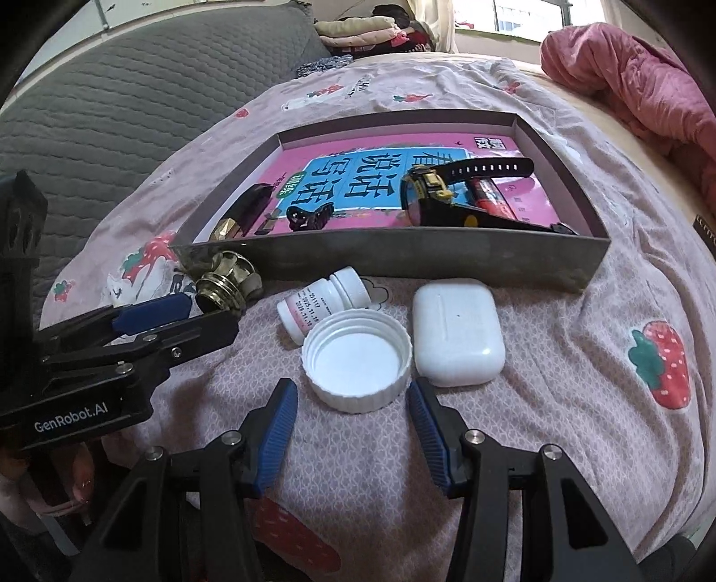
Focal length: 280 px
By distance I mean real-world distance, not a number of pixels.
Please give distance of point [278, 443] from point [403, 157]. ~25.3 cm
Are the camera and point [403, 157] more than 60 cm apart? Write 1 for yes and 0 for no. 0
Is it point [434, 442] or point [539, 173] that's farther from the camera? point [539, 173]
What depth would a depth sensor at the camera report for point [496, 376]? ~11.3 cm
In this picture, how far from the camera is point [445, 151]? ~22.5 cm
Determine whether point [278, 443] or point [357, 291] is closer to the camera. point [278, 443]
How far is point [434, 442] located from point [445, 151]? ~25.6 cm
